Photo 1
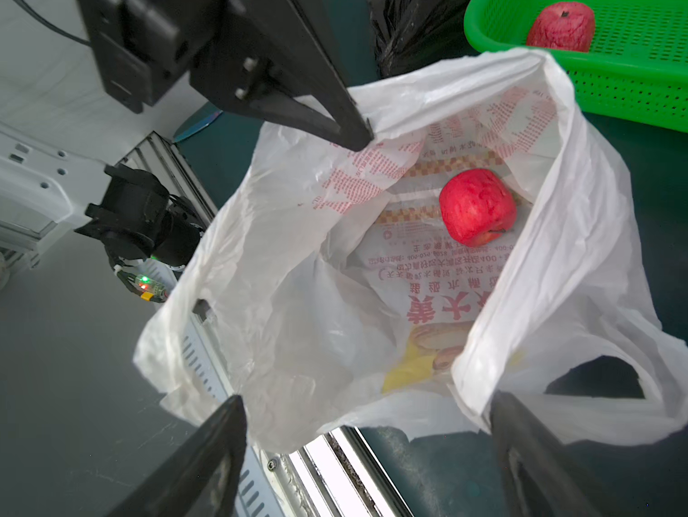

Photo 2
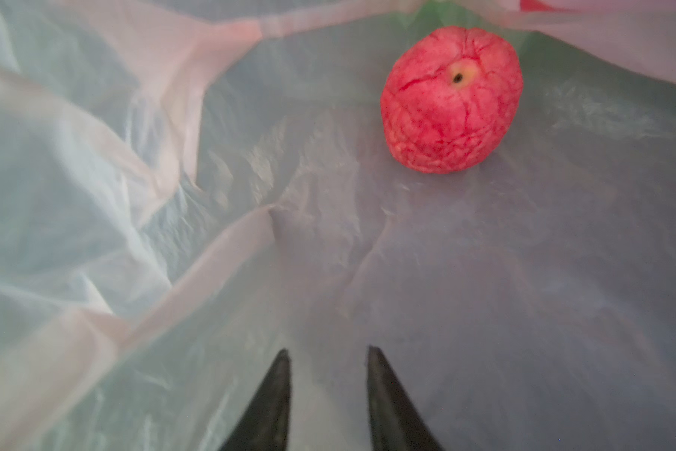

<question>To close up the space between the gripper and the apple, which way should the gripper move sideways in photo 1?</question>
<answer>Right.</answer>
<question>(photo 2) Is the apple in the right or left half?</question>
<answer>Right.</answer>
